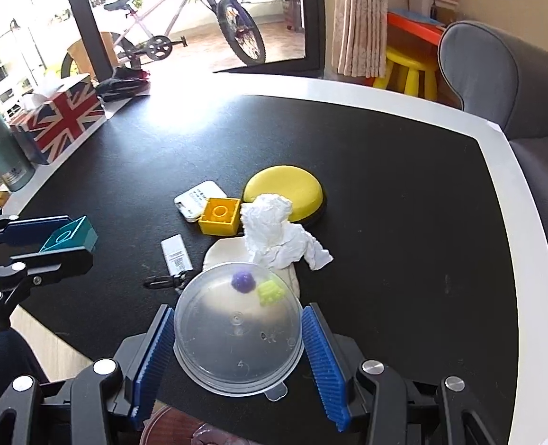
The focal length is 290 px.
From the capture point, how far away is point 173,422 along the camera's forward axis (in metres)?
0.40

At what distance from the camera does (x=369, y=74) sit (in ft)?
3.99

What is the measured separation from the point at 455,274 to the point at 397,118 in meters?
0.27

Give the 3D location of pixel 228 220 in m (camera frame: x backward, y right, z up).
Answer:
(-0.258, -0.041, 0.002)

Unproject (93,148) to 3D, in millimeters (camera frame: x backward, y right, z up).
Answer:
(-399, -289, 127)

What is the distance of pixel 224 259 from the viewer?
0.24 m

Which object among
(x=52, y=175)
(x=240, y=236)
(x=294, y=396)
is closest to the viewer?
(x=294, y=396)

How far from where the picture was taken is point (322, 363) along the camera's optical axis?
8.8 cm

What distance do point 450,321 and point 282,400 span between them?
15.2 centimetres

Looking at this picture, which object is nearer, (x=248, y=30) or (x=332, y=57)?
(x=332, y=57)

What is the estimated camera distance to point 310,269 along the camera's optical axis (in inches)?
9.63

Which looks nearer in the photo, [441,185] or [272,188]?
[272,188]

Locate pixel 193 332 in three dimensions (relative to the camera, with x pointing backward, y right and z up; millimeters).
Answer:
(-107, -31, -44)

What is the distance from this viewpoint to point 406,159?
0.34 meters

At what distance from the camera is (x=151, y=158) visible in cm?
36.0

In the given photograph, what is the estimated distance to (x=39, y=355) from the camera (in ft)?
1.92

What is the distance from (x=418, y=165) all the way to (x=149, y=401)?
14.19 inches

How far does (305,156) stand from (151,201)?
18.6 centimetres

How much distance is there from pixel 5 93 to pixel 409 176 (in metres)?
3.09

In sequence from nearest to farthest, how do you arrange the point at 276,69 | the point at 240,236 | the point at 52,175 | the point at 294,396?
the point at 294,396 → the point at 240,236 → the point at 52,175 → the point at 276,69

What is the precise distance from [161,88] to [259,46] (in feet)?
4.52

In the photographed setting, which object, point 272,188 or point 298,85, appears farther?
point 298,85

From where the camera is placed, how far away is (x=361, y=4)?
946 mm
